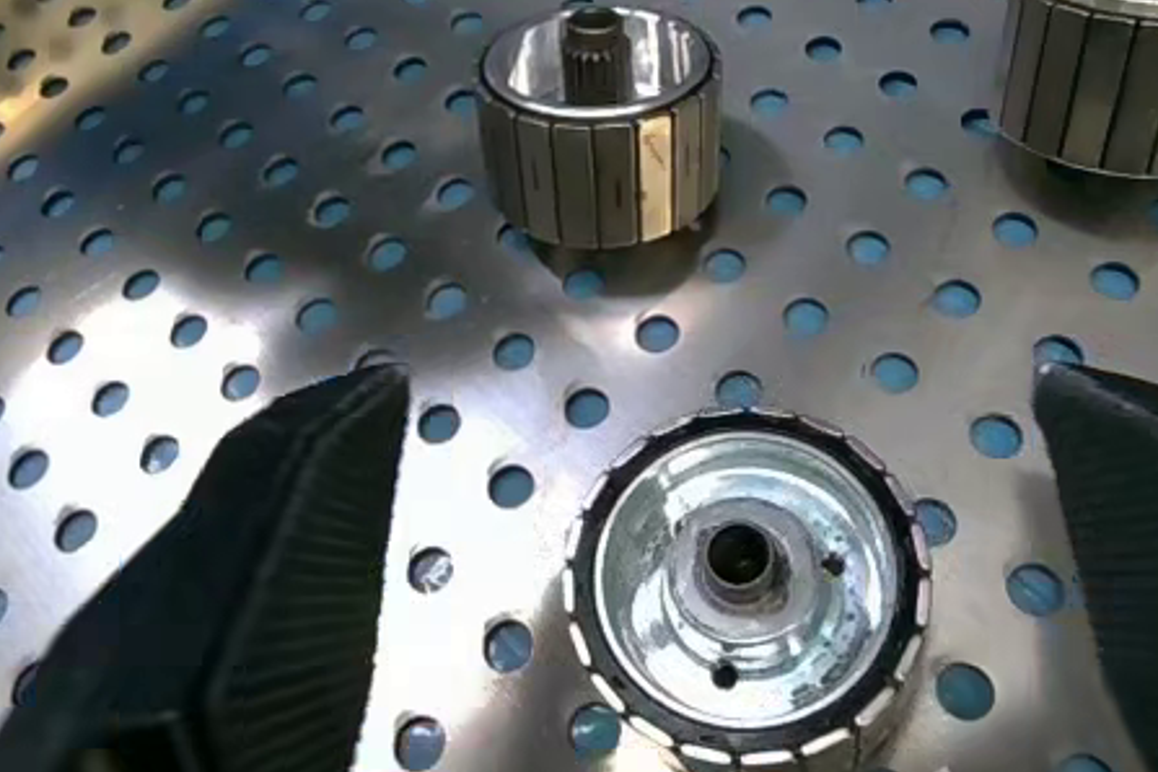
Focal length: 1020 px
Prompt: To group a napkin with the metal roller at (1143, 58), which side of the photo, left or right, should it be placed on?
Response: right

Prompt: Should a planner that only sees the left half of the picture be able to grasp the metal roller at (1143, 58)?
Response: no

